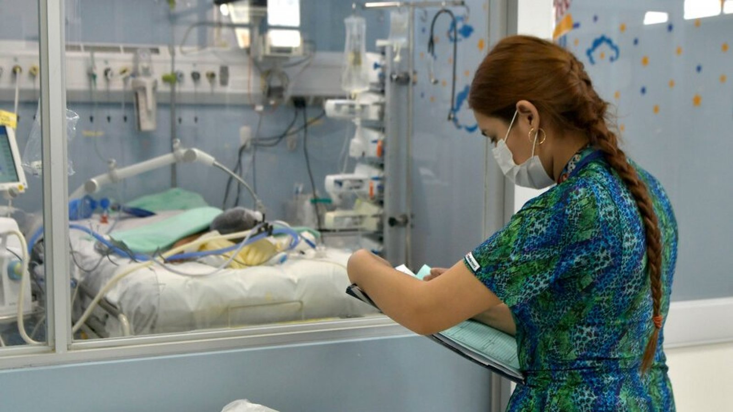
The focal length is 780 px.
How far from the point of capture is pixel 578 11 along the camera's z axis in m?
2.49

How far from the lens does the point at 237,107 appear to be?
344cm

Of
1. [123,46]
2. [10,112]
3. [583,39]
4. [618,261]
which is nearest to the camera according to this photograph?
[618,261]

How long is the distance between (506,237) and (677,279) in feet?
5.40

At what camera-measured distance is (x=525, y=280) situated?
130 cm

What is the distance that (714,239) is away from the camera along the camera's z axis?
9.11ft

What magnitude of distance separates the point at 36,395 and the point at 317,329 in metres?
0.71

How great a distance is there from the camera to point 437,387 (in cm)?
222

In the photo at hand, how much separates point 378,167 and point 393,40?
0.53m

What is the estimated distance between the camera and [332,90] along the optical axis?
3.37 meters

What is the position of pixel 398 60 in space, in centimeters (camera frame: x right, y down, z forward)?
(13, -61, 328)

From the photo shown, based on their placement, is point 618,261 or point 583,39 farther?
point 583,39

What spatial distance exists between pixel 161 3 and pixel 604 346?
2.54 metres

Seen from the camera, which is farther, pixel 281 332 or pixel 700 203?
pixel 700 203

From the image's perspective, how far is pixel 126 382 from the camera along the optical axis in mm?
1873

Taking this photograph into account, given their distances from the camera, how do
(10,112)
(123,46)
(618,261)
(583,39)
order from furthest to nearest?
(123,46) > (583,39) > (10,112) > (618,261)

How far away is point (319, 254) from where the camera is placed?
2482 mm

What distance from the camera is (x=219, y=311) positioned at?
7.14 feet

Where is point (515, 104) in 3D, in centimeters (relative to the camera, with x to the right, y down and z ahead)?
(26, -17, 135)

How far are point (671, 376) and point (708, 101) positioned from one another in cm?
95

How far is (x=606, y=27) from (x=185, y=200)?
1.80m

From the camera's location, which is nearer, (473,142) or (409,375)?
(409,375)

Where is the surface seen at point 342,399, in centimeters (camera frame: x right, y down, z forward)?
(-6, 52, 210)
